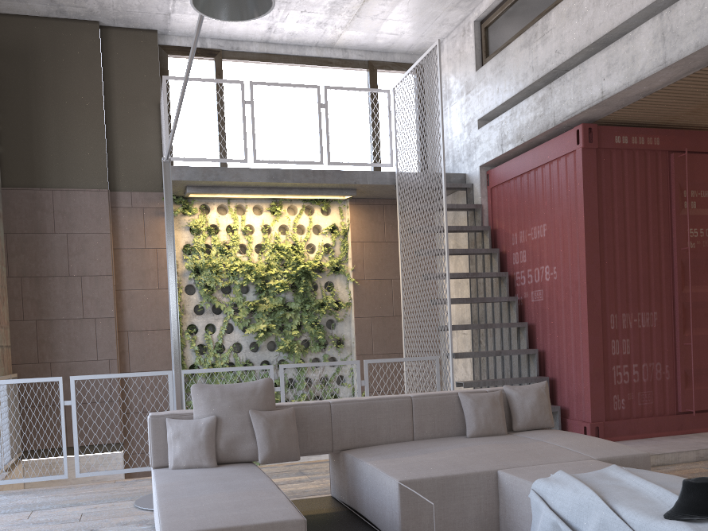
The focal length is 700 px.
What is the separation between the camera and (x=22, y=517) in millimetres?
5047

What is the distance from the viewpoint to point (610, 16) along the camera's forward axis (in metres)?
6.43

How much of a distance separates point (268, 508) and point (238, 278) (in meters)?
5.96

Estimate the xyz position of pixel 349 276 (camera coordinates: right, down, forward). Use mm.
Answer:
(-59, 152, 9421)

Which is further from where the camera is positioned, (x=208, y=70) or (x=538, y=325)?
(x=208, y=70)

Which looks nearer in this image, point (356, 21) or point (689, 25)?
point (689, 25)

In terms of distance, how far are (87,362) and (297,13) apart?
4846mm

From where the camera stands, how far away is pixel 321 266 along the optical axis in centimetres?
937

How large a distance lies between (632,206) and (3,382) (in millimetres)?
6182

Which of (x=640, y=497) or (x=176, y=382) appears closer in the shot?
(x=640, y=497)

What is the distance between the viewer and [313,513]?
181 inches

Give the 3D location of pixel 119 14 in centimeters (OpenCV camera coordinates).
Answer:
(-273, -289, 857)

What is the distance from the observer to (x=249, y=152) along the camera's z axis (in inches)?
367

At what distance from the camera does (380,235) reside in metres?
9.51

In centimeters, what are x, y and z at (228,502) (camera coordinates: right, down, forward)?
(-63, 118, 336)

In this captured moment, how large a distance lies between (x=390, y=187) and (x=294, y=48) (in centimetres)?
235

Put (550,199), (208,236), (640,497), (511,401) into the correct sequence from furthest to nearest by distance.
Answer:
(208,236)
(550,199)
(511,401)
(640,497)

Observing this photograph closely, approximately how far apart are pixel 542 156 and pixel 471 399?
3.47m

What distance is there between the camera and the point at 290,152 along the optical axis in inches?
373

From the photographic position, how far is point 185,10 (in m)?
8.55

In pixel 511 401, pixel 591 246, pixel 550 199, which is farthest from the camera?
pixel 550 199

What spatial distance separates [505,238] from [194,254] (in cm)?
385

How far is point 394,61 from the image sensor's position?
32.9 feet
